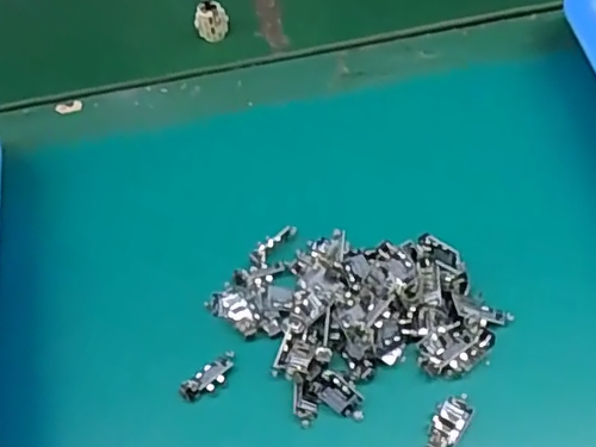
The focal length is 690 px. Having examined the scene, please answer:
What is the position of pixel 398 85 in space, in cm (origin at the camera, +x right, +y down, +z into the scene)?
(6.0, -8.2, 40.6)

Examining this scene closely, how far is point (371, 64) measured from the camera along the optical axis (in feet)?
1.36

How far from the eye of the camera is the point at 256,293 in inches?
12.02

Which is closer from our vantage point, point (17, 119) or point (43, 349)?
point (43, 349)

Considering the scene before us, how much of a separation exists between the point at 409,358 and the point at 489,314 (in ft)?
0.13

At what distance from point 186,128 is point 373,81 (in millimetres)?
114

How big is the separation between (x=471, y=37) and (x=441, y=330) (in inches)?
8.30

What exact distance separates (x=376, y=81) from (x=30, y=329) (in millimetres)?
235

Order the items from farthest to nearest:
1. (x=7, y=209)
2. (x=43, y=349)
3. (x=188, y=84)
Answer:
(x=188, y=84) → (x=7, y=209) → (x=43, y=349)

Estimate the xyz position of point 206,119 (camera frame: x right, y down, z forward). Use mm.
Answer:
(-53, -60, 396)

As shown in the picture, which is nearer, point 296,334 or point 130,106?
point 296,334

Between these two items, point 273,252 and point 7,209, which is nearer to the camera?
point 273,252

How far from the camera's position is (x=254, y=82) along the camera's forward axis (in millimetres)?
409

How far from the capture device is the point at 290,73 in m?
0.41

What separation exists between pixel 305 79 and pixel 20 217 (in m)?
0.18

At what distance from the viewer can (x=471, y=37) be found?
42.1 centimetres

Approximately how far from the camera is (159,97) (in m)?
0.41

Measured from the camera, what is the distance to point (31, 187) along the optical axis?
38.4cm

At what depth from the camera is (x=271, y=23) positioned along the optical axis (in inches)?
17.71

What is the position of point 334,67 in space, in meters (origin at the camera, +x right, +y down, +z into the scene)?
(0.022, -0.095, 0.416)

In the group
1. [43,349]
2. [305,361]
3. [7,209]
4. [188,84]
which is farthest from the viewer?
[188,84]

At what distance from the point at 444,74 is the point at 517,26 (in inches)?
2.45

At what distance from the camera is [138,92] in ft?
1.36
